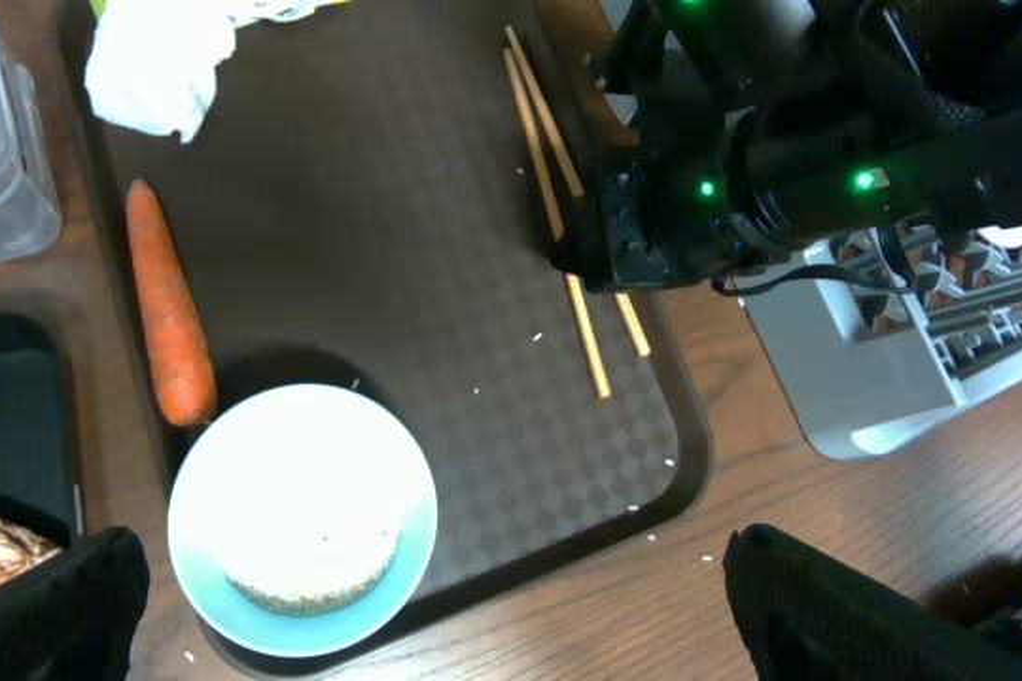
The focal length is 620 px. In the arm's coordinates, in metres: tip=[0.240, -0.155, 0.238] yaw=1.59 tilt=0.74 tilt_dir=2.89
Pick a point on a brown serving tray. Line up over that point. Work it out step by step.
Brown serving tray: pixel (349, 195)
Going straight down, the gripper lands at: (329, 517)
Error right in the picture ≈ 0.003 m
Error up in the picture ≈ 0.185 m
Picture right, in the arm's axes = (cos(yaw), sin(yaw)) = (cos(1.59), sin(1.59)) = (-0.019, 1.000)
Picture up, in the arm's axes = (-sin(yaw), cos(yaw)) = (-1.000, -0.019)
Move = error right × picture right + error up × picture up = 0.003 × (-0.019, 1.000) + 0.185 × (-1.000, -0.019) = (-0.185, -0.001) m
Target = tip + move = (0.240, -0.155) + (-0.185, -0.001) = (0.055, -0.156) m
Distance to move = √((-0.185)² + (-0.001)²) = 0.185 m
Lined up already (within 0.02 m)? 0.185 ≥ 0.02, so no
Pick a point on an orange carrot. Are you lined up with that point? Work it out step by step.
Orange carrot: pixel (180, 362)
Going straight down, the gripper lands at: (329, 517)
Error right in the picture ≈ -0.077 m
Error up in the picture ≈ 0.073 m
Picture right, in the arm's axes = (cos(yaw), sin(yaw)) = (cos(1.59), sin(1.59)) = (-0.019, 1.000)
Picture up, in the arm's axes = (-sin(yaw), cos(yaw)) = (-1.000, -0.019)
Move = error right × picture right + error up × picture up = -0.077 × (-0.019, 1.000) + 0.073 × (-1.000, -0.019) = (-0.072, -0.078) m
Target = tip + move = (0.240, -0.155) + (-0.072, -0.078) = (0.168, -0.233) m
Distance to move = √((-0.072)² + (-0.078)²) = 0.106 m
Lined up (within 0.02 m)? 0.106 ≥ 0.02, so no
